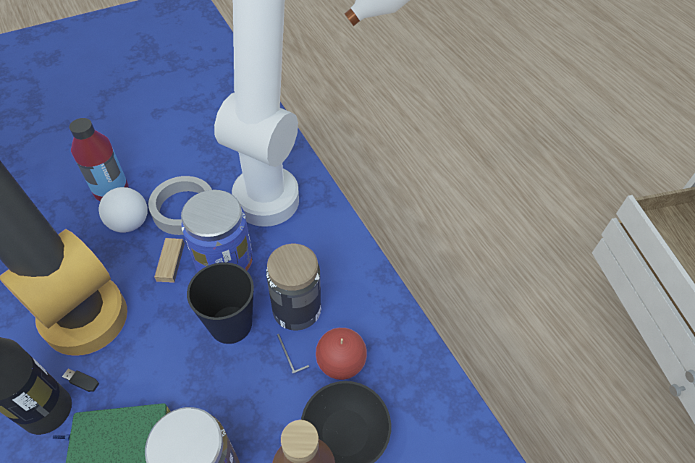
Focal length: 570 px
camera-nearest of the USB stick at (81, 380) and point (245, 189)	The USB stick at (81, 380).
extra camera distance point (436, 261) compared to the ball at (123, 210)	0.84 m.
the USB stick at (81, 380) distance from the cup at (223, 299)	0.20 m.
